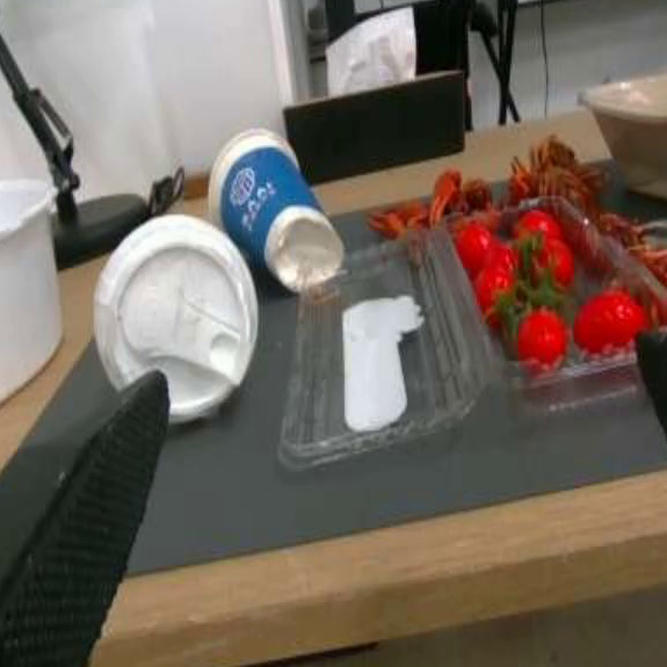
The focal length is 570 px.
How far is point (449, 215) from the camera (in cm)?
48.5
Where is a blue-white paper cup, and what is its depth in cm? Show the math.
Location: (265, 205)
Opposite edges: (228, 141), (306, 285)
Size in the image = √((306 - 228)² + (285 - 141)²) = 164 px
True size ≈ 13.3 cm
Distance = focal length · true size / size in the image = 570 · 13.3 / 164 = 46.2 cm
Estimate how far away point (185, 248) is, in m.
0.306
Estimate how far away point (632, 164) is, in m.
0.486
